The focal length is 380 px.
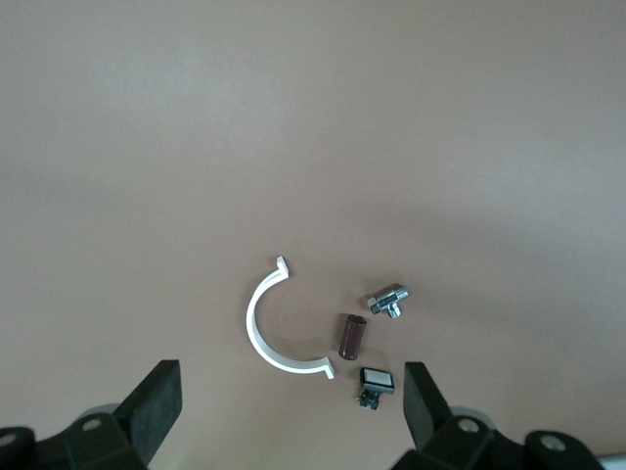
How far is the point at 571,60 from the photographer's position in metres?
0.489

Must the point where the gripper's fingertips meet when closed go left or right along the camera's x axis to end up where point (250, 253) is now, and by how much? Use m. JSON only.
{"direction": "left", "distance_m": 0.084}

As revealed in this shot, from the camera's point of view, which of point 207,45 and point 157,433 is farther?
point 207,45

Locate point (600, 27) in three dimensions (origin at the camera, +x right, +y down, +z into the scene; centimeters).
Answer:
(36.1, -26.9, 48.0)

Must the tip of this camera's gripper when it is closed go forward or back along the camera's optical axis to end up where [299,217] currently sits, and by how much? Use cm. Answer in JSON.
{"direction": "forward", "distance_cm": 37.4}

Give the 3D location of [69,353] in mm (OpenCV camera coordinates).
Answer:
(-387, 180, 590)

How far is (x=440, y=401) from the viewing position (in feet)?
0.391

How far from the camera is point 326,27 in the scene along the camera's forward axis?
0.483m

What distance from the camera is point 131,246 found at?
55.0 centimetres

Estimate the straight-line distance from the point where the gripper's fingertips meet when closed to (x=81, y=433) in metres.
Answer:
0.083

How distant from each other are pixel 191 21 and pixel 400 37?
0.884 feet

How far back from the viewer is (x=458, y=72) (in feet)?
1.618

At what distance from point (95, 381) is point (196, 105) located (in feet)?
1.507

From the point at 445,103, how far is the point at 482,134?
6.7 cm

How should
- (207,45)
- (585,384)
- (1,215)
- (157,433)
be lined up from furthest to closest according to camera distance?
(585,384) > (1,215) > (207,45) > (157,433)

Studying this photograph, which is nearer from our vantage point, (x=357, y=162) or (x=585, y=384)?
(x=357, y=162)

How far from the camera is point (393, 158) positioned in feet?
1.701

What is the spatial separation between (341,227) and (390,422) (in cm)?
33.3

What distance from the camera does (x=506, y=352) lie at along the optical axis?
1.912 feet

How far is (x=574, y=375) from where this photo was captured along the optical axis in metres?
0.591

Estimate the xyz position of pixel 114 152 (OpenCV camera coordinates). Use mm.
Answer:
(-278, -120, 520)

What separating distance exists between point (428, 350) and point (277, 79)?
17.72 inches

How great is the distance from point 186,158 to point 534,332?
1.886 feet

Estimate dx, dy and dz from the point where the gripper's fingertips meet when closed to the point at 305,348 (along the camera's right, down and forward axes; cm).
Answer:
(-0.6, 10.5, 42.0)

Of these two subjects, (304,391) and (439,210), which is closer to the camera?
(439,210)

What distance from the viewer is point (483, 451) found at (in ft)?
0.315

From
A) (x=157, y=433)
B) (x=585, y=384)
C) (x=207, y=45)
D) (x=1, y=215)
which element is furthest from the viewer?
(x=585, y=384)
